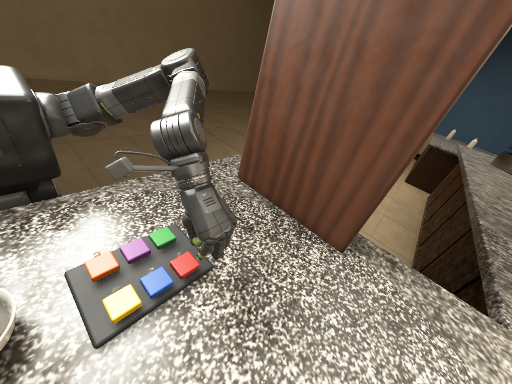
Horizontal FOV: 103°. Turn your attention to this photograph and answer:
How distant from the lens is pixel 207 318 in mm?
370

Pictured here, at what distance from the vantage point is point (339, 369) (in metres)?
0.35

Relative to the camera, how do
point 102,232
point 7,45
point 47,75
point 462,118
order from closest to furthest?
point 102,232 < point 7,45 < point 47,75 < point 462,118

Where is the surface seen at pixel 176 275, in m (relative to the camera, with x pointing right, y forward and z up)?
(-0.160, 0.408, -0.168)

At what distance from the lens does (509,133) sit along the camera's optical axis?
4.06m

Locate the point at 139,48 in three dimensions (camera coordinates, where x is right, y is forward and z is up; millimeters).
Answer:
(-2568, 4472, 3163)

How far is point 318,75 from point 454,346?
2.194 ft

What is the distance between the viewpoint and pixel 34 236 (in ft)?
1.37

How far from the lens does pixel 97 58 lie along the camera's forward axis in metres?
4.07

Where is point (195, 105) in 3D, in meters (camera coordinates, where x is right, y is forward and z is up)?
(-0.110, 0.368, 0.157)

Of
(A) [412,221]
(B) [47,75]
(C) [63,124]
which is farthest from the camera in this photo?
(B) [47,75]

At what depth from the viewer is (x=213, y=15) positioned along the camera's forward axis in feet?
17.12

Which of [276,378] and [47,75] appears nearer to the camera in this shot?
[276,378]

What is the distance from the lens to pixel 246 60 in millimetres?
6688

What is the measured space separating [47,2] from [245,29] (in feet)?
14.81

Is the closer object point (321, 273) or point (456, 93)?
point (456, 93)

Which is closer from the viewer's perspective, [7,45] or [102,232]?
[102,232]

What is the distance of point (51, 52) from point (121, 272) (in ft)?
17.53

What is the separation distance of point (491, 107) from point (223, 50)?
6468 millimetres

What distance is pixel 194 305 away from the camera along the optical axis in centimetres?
38.2

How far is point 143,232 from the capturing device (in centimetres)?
48.6

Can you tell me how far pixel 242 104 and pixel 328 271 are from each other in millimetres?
5825

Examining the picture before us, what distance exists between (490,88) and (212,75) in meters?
6.48
